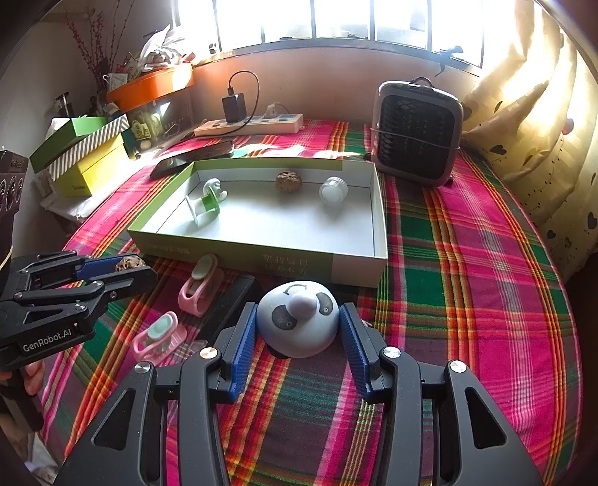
What distance separates the walnut seen at [129, 262] from the camera? Reply in plain English. -> Roughly 13.7 centimeters.
The small fan heater seen at [417, 131] is how far from the camera? Reply in plain English. -> It's 22.2 centimeters away.
Estimate the true distance between the spot at [379, 361] and the small fan heater seen at [417, 131]. Reply in plain English. -> Close to 26.2 centimeters.
Give an estimate of the distance between the pale blue panda-faced dome seen at [296, 329] and the walnut seen at [129, 262]. Reply in plain English. -> roughly 13.2 centimeters
What is the distance between the spot at [364, 95] and the box seen at [224, 250], measured point to point? Reply in plain English. -> roughly 50.9 centimeters
How much distance separates the camera from the pale blue panda-faced dome seen at [296, 329]? Reply in plain English. -> Approximately 10.4 centimeters.
